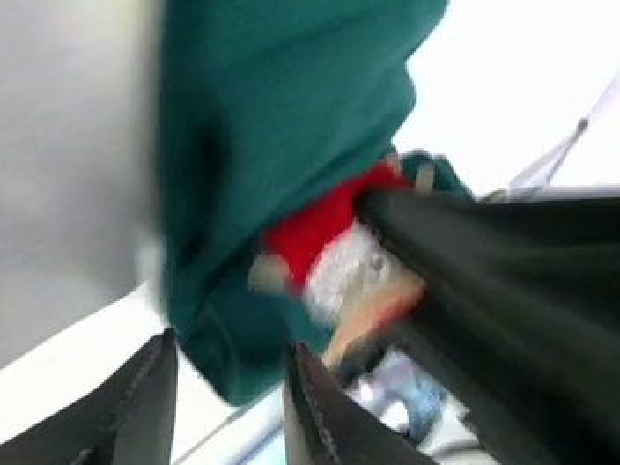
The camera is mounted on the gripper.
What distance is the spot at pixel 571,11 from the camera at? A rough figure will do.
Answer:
~13 inches
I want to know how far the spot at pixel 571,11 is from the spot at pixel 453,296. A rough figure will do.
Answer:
~9 inches
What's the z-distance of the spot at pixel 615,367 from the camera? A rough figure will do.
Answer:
~6 inches
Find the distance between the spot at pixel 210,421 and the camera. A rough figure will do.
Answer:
~11 inches
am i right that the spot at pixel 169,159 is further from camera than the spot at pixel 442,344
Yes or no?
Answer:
No
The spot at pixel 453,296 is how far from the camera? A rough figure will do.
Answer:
~7 inches
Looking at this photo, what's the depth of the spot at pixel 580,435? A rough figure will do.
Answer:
~6 inches
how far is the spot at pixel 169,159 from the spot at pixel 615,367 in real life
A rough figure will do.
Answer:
~4 inches
